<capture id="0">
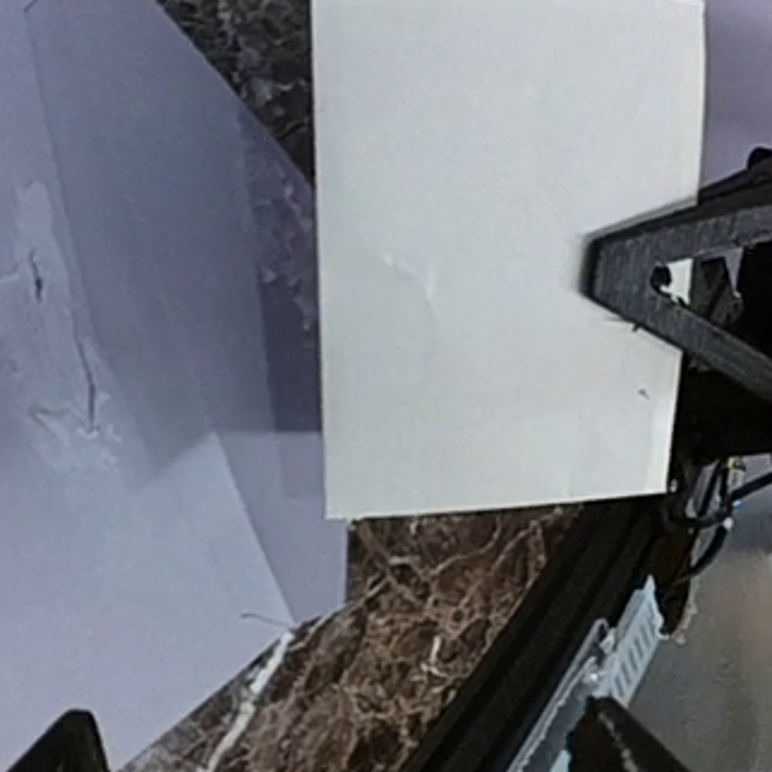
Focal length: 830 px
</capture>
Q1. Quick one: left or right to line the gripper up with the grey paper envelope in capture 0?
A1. Left.

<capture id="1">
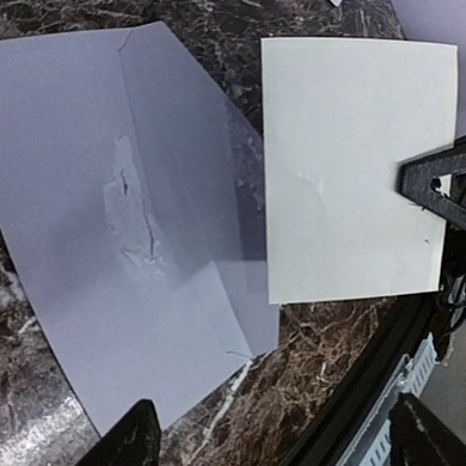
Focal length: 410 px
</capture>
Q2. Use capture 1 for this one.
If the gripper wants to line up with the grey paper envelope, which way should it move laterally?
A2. Left.

